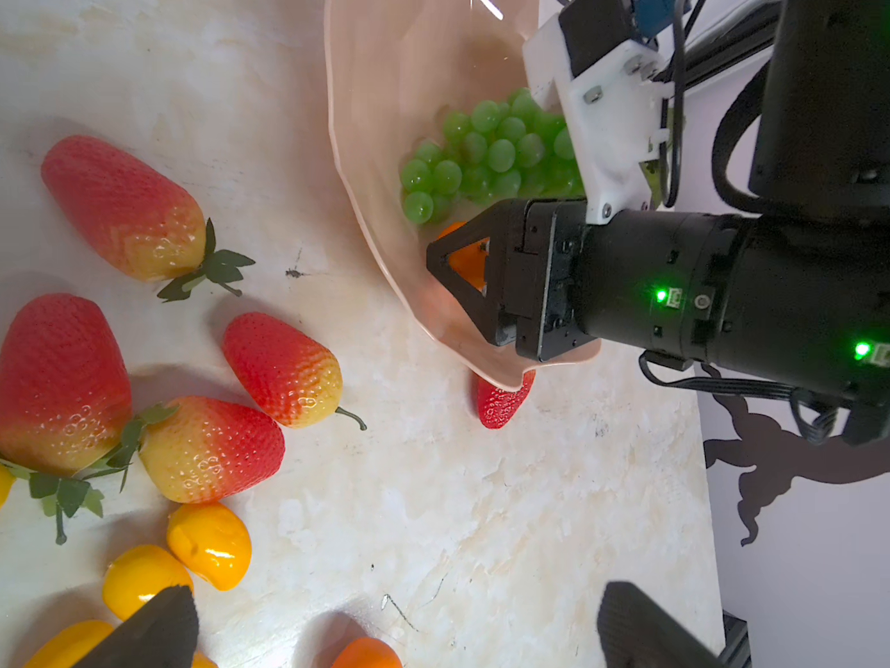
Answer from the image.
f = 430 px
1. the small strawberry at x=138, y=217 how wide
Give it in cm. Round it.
4 cm
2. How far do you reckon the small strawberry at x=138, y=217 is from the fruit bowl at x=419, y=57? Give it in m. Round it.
0.21 m
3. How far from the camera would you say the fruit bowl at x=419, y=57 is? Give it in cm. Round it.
27 cm
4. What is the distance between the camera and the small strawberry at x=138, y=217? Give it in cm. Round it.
16 cm
